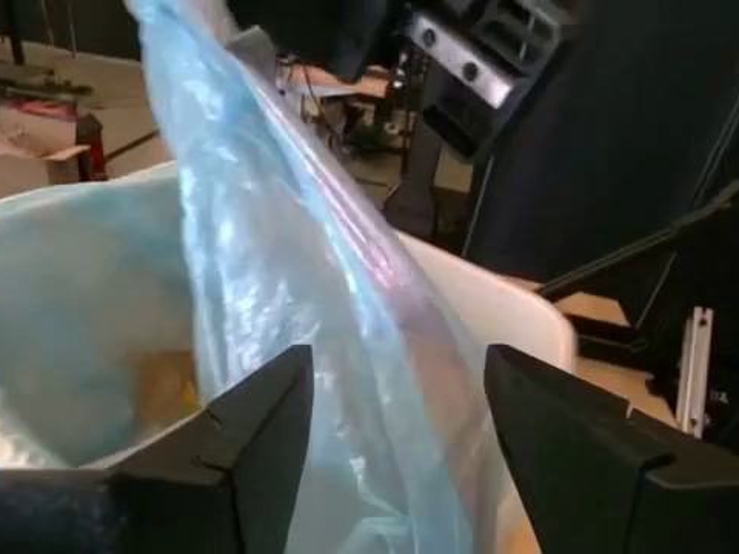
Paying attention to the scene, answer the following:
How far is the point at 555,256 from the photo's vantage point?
1.422m

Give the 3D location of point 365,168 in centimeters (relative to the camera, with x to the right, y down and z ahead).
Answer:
(-2.9, -73.4, 338.6)

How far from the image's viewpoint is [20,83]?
3.582 meters

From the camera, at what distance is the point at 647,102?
120.0 centimetres

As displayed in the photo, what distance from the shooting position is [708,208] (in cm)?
56.1

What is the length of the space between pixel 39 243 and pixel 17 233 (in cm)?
1.0

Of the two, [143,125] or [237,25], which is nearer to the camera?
[237,25]

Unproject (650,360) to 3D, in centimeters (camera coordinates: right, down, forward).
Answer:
(36.8, 11.0, 66.2)

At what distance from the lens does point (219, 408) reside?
7.3cm

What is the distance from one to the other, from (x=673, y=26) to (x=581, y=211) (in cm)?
45.7

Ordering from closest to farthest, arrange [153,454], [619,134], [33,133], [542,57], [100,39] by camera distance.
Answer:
[153,454]
[542,57]
[619,134]
[33,133]
[100,39]

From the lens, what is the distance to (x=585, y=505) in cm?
7.0

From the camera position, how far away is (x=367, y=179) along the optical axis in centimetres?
326.5

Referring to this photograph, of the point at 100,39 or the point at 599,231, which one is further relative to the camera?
the point at 100,39

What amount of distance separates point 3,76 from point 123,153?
161.1cm

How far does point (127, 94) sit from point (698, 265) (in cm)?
434.0

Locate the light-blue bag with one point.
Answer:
(90, 339)

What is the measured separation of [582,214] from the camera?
1358 mm
